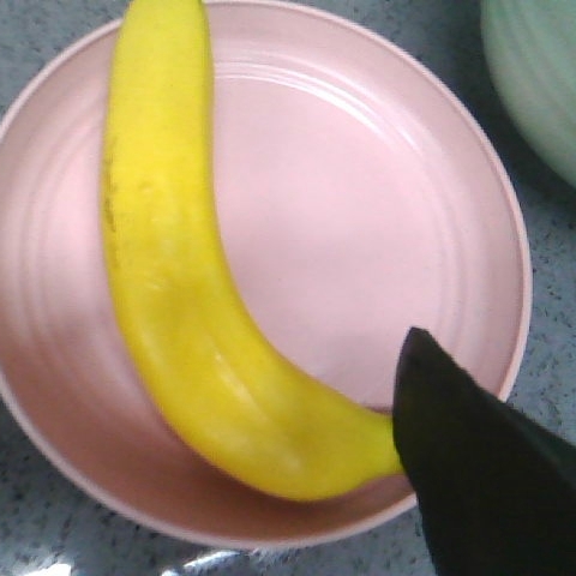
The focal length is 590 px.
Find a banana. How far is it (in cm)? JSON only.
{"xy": [265, 423], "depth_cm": 16.8}
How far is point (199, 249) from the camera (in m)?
0.178
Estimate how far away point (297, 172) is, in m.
0.231
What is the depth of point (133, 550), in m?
0.188
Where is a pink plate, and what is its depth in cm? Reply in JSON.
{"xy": [370, 215], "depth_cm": 22.9}
